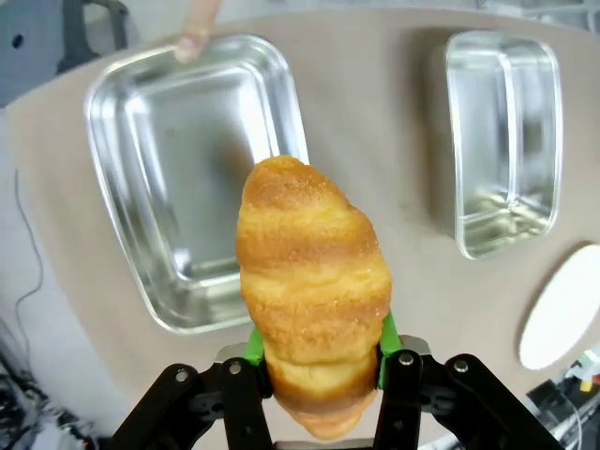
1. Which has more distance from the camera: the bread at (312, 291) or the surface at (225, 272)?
The surface at (225, 272).
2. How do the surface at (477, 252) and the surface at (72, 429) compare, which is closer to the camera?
The surface at (477, 252).
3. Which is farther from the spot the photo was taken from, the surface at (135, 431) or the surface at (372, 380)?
The surface at (372, 380).
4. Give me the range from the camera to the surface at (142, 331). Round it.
0.28 metres.
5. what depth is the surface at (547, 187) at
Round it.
0.26 metres.
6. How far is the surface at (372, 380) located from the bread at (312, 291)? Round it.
0.04 metres.
